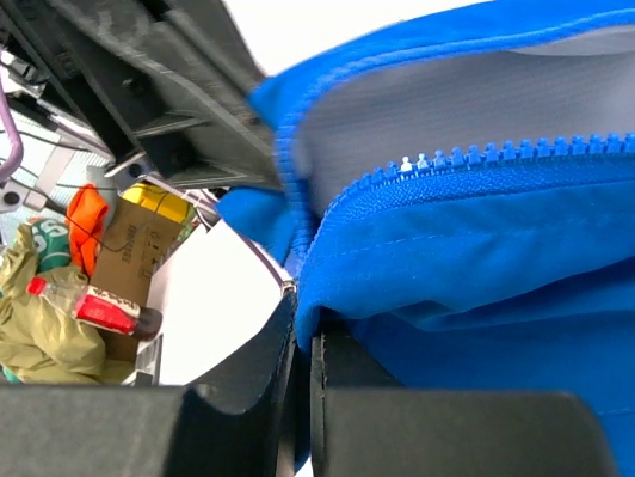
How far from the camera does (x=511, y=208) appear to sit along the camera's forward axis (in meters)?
0.116

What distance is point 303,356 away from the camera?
0.094m

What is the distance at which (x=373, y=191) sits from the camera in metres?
0.109

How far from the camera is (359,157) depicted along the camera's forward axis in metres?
0.127

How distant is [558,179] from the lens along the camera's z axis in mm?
115

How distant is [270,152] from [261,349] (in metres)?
0.061

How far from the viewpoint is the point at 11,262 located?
1.020m

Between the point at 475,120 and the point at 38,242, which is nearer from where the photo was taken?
the point at 475,120

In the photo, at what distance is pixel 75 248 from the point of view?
1.067 m

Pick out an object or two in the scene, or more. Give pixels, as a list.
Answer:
- zipper teeth [523,152]

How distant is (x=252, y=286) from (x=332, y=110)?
1.928 feet

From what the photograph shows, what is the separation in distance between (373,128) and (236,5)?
2.165ft

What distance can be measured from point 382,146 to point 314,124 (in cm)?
1.9

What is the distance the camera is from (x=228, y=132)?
0.473 ft

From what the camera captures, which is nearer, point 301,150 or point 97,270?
point 301,150

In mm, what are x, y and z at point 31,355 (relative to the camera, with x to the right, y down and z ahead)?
(-594, 243, 976)

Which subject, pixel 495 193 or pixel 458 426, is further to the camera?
pixel 495 193

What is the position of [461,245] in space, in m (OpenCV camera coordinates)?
(0.035, 0.002, 0.114)
